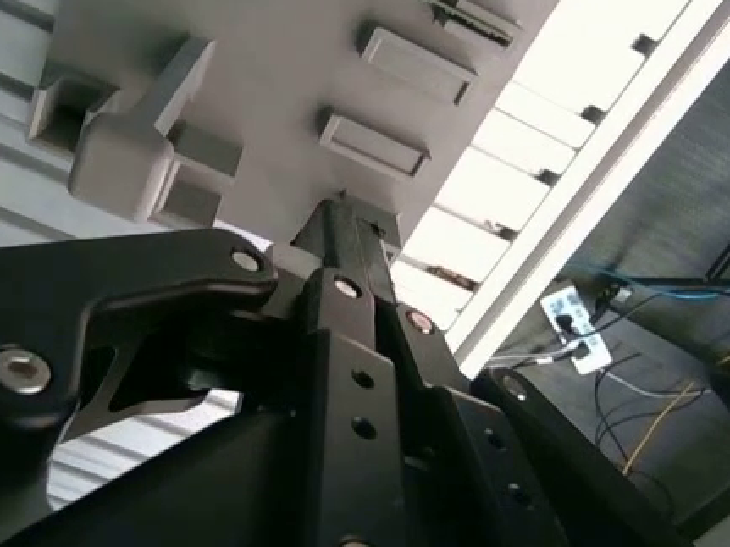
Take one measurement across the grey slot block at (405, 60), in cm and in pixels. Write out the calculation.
Physical size: about 5.5 cm
Edge pixels: (368, 43), (469, 91)
Size in pixels = sqrt((469 - 368)^2 + (91 - 43)^2) = 112 px
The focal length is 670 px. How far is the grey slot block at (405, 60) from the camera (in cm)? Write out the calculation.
Depth = focal length * physical size / size in pixels = 670 * 5.5 / 112 = 32.9 cm
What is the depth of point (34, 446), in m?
0.071
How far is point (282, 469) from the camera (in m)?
0.083
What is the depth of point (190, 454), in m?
0.079
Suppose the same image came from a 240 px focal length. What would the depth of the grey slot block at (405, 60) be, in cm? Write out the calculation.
Depth = focal length * physical size / size in pixels = 240 * 5.5 / 112 = 11.8 cm
